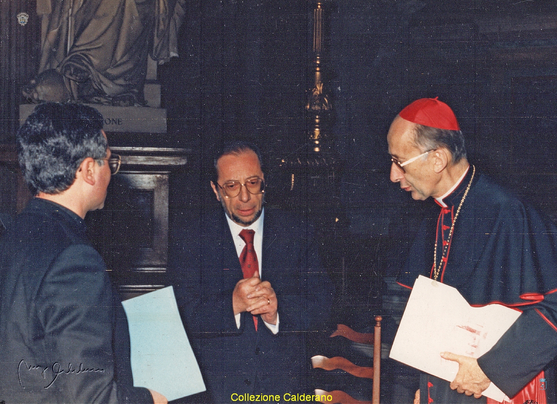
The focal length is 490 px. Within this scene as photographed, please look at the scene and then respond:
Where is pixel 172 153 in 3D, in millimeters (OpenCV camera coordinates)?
(-630, -287, 2923)

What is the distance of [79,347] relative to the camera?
8.03 feet

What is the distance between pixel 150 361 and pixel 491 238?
206 cm

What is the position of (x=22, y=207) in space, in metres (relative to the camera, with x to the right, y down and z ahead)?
(-1.51, 0.03, 2.91)

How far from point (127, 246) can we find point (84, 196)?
0.42 meters

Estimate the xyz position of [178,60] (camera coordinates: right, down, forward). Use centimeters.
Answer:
(-60, -86, 298)

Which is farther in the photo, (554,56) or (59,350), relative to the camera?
(554,56)

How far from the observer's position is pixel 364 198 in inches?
116

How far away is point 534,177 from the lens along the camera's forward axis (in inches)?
115

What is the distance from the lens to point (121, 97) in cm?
294

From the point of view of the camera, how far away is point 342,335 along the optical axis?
9.54ft

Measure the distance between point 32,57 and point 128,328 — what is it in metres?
1.72

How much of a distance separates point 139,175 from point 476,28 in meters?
2.22

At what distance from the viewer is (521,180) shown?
9.56 feet

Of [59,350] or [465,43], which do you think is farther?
[465,43]

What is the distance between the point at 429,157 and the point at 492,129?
1.71 feet

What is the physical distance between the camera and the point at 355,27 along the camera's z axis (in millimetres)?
2986

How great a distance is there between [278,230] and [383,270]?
26.4 inches

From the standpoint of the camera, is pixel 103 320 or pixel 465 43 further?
pixel 465 43

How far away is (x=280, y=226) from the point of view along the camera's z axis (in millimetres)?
2925

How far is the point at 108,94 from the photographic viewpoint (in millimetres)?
2945
